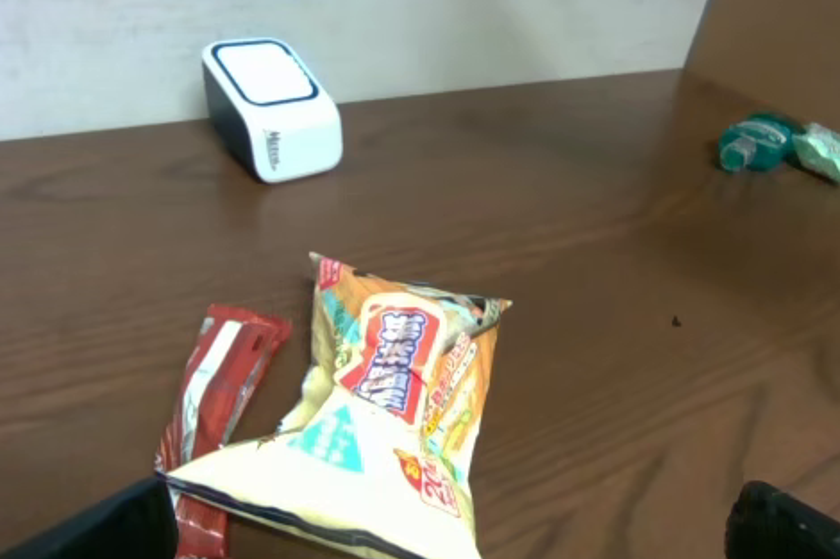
Drawing a vertical line through the packet near (x=354, y=479), how many of the bottle near (x=755, y=145) and the packet near (x=354, y=479) lie strictly to its left in the picture: none or one? None
Panning a tight window horizontally from the packet near (x=354, y=479) toward the bottle near (x=755, y=145): is that a pan to the right or left? Right
Which of the bottle near (x=755, y=145) or the packet near (x=354, y=479) survives longer if the picture is cropped upward from its bottom? The bottle
Is the sign of range_to(the bottle near (x=755, y=145)) minus range_to(the packet near (x=354, y=479)) positive or negative? Positive
